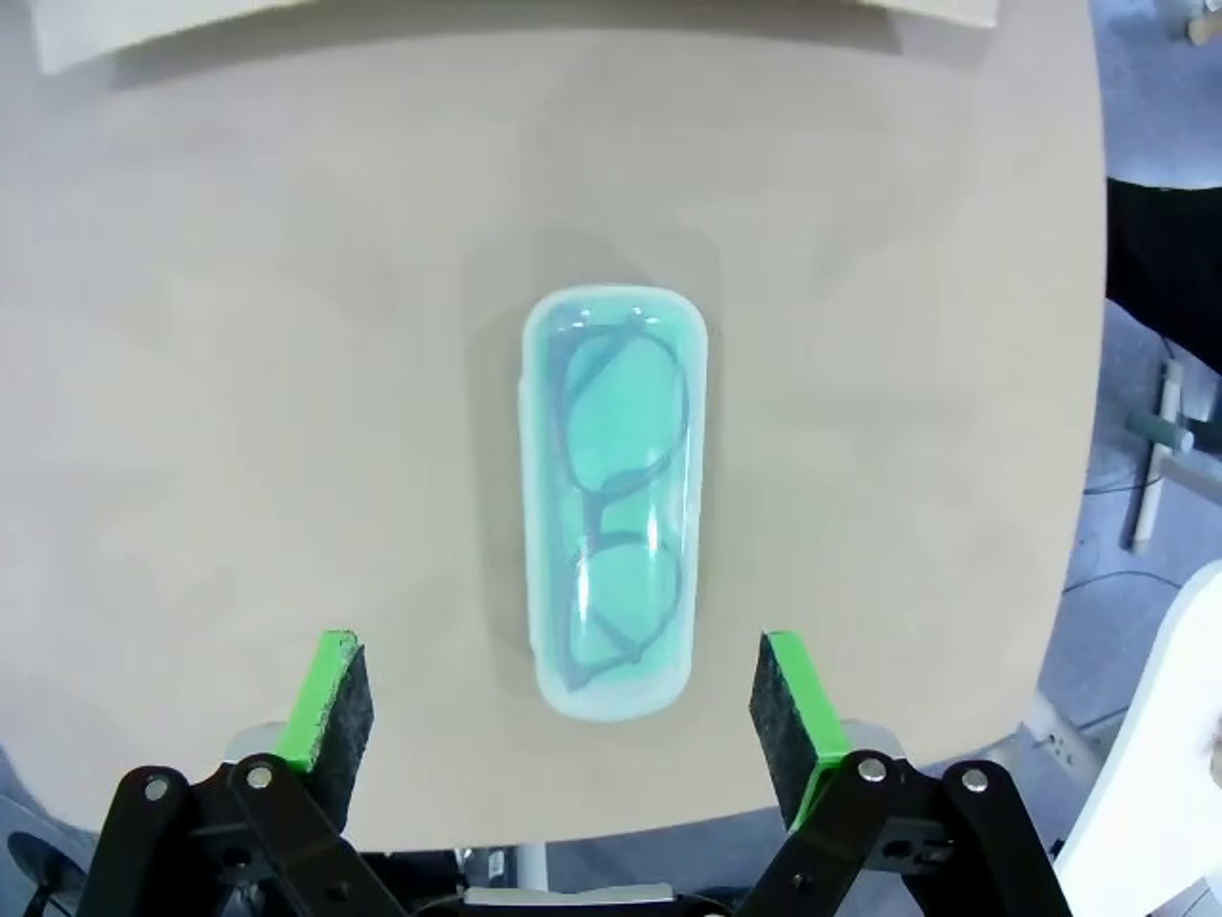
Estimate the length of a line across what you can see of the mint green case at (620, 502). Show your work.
Physical span ≈ 6.2 cm
Opposite edges: (524, 499), (700, 506)
Apparent span = √((700 - 524)² + (506 - 499)²) = 176 px
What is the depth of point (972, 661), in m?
0.32
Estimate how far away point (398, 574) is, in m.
0.26
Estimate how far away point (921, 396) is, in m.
0.26
